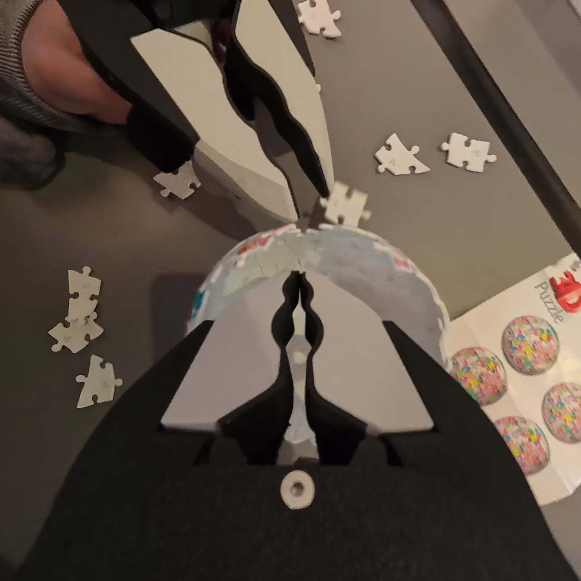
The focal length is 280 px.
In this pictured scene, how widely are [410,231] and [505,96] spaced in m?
0.14

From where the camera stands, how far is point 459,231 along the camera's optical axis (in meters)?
0.22

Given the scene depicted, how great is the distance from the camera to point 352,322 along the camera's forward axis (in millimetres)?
93

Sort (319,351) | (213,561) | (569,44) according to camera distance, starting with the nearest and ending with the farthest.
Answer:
(213,561), (319,351), (569,44)

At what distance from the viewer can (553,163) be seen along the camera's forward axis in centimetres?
21.8

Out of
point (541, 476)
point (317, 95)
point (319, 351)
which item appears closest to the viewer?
point (319, 351)

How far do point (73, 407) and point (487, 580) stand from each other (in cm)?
27.0

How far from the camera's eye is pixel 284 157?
0.23 m

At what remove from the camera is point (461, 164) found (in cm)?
21.9

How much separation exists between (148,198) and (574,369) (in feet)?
1.18

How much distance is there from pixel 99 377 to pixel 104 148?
181 mm

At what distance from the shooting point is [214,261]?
0.22m

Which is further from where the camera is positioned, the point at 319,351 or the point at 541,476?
the point at 541,476

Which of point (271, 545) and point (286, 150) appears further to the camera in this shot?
point (286, 150)

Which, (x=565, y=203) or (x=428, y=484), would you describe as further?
(x=565, y=203)

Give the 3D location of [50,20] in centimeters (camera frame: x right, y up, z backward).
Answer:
(-11.7, 13.1, -14.4)

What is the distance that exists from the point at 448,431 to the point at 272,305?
6.4 centimetres

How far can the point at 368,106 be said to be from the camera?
8.93 inches

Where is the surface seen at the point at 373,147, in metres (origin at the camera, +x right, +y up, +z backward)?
(0.068, 0.115, -0.225)

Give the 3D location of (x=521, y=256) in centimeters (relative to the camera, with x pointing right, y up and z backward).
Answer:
(18.3, 2.7, -21.4)

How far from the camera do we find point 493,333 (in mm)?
211

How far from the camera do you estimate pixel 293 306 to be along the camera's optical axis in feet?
0.39
